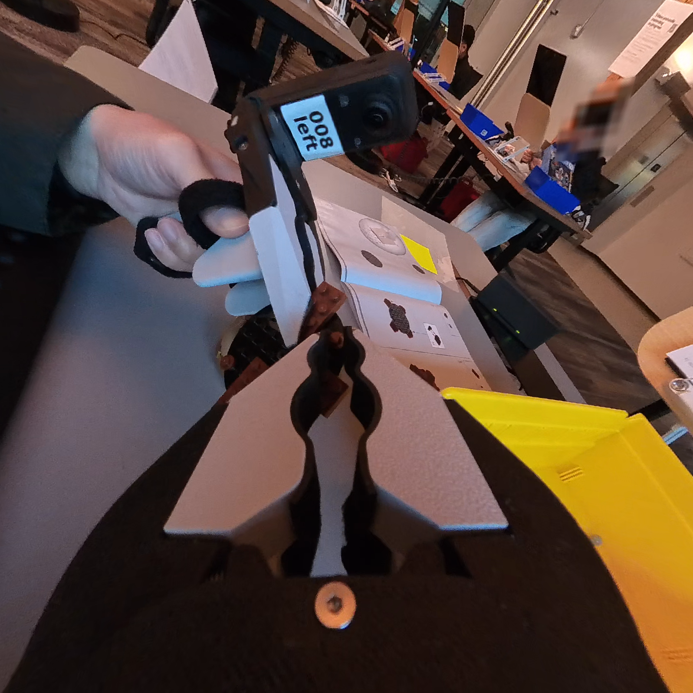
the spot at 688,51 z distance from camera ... 447 centimetres.
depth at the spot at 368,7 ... 479 centimetres.
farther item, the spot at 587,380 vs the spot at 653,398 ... The spot at 653,398.
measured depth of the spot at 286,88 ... 22 centimetres.
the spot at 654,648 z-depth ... 30 centimetres.
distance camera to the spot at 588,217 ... 228 centimetres.
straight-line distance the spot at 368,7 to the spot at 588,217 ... 459 centimetres.
